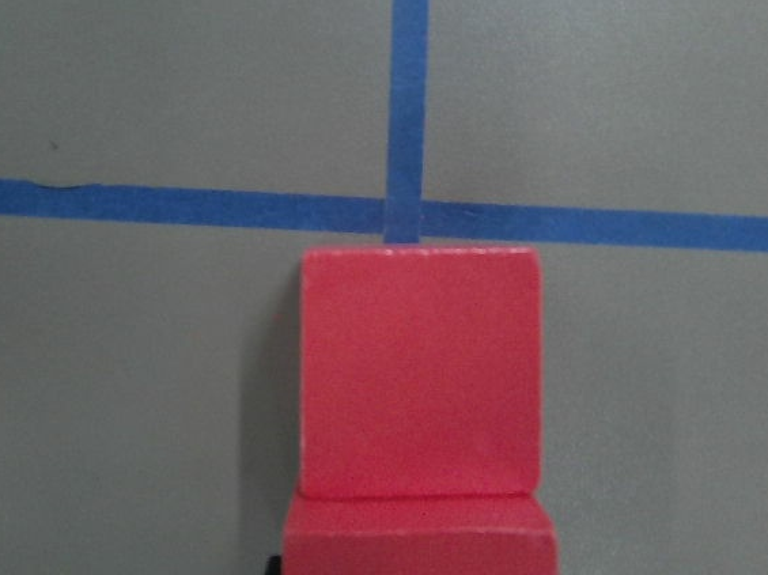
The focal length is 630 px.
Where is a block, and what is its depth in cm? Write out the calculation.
Position in the image: (422, 336)
Edge pixels: (420, 246), (420, 495)
Size in pixels = 495 - 246 = 249 px
True size ≈ 5.4 cm
Depth = focal length × true size / size in pixels = 630 × 5.4 / 249 = 13.7 cm
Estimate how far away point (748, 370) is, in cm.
17.9
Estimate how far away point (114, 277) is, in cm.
17.6
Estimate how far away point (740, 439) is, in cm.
18.0
